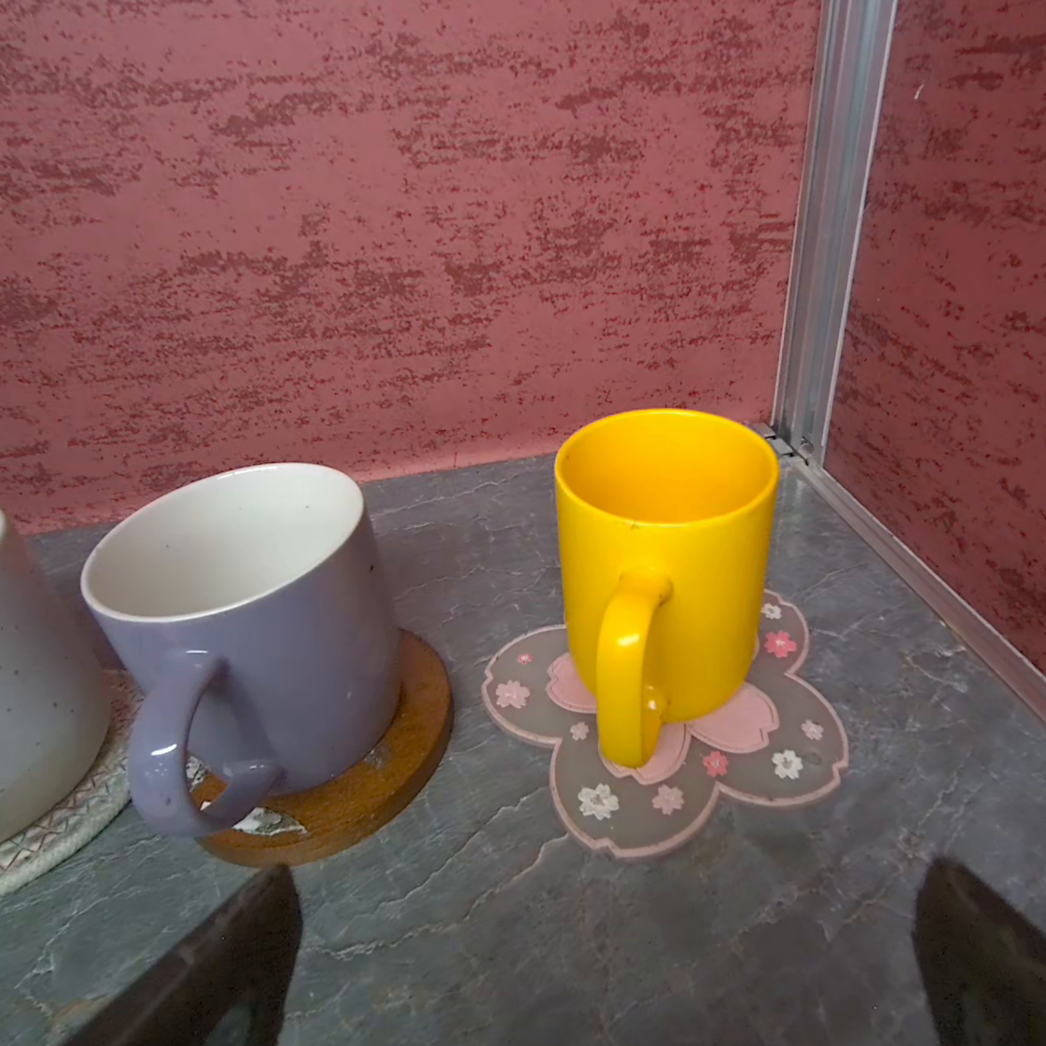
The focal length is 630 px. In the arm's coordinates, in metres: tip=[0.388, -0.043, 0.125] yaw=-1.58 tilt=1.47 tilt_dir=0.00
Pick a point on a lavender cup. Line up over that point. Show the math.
Lavender cup: pixel (275, 631)
Spot straight below the gripper: below the image
Gap right in the image ≈ -0.096 m
Gap up in the image ≈ 0.095 m
Image right, in the arm's axes = (cos(yaw), sin(yaw)) = (cos(-1.58), sin(-1.58)) = (-0.009, -1.000)
Image up, in the arm's axes = (-sin(yaw), cos(yaw)) = (1.000, -0.009)
Move = gap right × image right + gap up × image up = -0.096 × (-0.009, -1.000) + 0.095 × (1.000, -0.009) = (0.096, 0.095) m
Goal = tip + move = (0.388, -0.043) + (0.096, 0.095) = (0.484, 0.052) m
Length of the move = √(0.096² + 0.095²) = 0.135 m
Lined up to begin with (within 0.02 m)? 0.135 ≥ 0.02, so no
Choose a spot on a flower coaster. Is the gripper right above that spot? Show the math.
Flower coaster: pixel (779, 766)
Spot straight below the gripper: below the image
Gap right in the image ≈ 0.066 m
Gap up in the image ≈ 0.108 m
Image right, in the arm's axes = (cos(yaw), sin(yaw)) = (cos(-1.58), sin(-1.58)) = (-0.009, -1.000)
Image up, in the arm's axes = (-sin(yaw), cos(yaw)) = (1.000, -0.009)
Move = gap right × image right + gap up × image up = 0.066 × (-0.009, -1.000) + 0.108 × (1.000, -0.009) = (0.107, -0.067) m
Goal = tip + move = (0.388, -0.043) + (0.107, -0.067) = (0.495, -0.110) m
Length of the move = √(0.107² + (-0.067)²) = 0.126 m
Lined up (within 0.02 m)? 0.126 ≥ 0.02, so no
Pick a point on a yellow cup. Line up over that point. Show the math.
Yellow cup: pixel (667, 581)
Spot straight below the gripper: below the image
Gap right in the image ≈ 0.024 m
Gap up in the image ≈ 0.114 m
Image right, in the arm's axes = (cos(yaw), sin(yaw)) = (cos(-1.58), sin(-1.58)) = (-0.009, -1.000)
Image up, in the arm's axes = (-sin(yaw), cos(yaw)) = (1.000, -0.009)
Move = gap right × image right + gap up × image up = 0.024 × (-0.009, -1.000) + 0.114 × (1.000, -0.009) = (0.114, -0.025) m
Goal = tip + move = (0.388, -0.043) + (0.114, -0.025) = (0.502, -0.068) m
Length of the move = √(0.114² + (-0.025)²) = 0.117 m
Lined up to begin with (within 0.02 m)? 0.117 ≥ 0.02, so no
